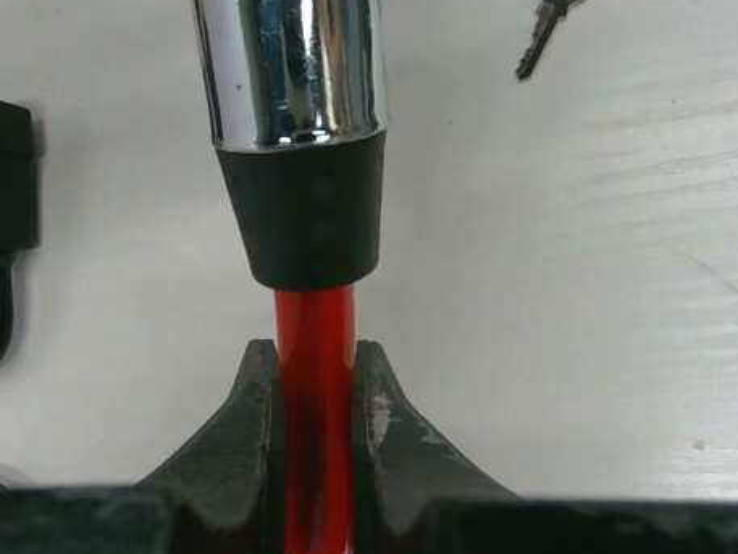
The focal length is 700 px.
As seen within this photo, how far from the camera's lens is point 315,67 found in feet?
0.275

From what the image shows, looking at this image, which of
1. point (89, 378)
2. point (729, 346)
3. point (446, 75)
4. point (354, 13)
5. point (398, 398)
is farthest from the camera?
point (89, 378)

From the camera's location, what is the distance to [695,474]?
158 millimetres

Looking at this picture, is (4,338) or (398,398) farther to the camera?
(4,338)

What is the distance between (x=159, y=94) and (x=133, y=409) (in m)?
0.099

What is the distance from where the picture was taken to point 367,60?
0.285 ft

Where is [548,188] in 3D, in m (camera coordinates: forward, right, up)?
(0.174, 0.044, 0.022)

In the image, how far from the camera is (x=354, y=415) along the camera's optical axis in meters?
0.106

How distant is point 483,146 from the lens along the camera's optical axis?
0.180 metres

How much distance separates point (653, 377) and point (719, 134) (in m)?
0.057

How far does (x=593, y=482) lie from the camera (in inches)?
6.51

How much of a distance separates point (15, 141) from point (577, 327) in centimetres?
18.1

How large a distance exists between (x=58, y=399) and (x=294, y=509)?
140 millimetres

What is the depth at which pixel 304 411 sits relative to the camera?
0.110 metres

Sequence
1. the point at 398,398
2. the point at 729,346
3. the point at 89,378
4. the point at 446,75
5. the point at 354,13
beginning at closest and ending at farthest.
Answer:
the point at 354,13
the point at 398,398
the point at 729,346
the point at 446,75
the point at 89,378

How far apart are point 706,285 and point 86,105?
192 millimetres

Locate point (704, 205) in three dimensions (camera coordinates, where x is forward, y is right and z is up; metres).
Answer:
(0.162, 0.076, 0.016)

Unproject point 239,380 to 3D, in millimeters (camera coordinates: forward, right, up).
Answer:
(121, -23, -18)

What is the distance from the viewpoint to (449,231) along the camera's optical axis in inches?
7.15

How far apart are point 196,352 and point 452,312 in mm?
78

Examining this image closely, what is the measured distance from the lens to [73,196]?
22.6 cm

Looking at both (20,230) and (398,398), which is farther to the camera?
(20,230)
